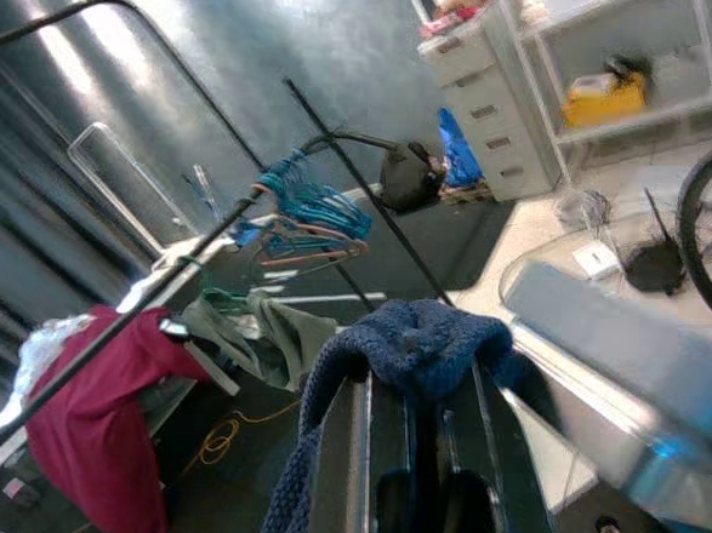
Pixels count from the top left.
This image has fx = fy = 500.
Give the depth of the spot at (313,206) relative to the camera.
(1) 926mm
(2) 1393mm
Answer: 1
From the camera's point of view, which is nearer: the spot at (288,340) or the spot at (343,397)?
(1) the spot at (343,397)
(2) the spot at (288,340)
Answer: 1
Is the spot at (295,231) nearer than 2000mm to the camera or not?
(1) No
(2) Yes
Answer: 2
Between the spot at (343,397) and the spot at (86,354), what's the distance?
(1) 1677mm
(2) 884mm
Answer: 2
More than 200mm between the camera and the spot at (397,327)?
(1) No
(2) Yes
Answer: 1
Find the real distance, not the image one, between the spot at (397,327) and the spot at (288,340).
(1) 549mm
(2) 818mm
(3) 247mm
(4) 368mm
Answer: 2
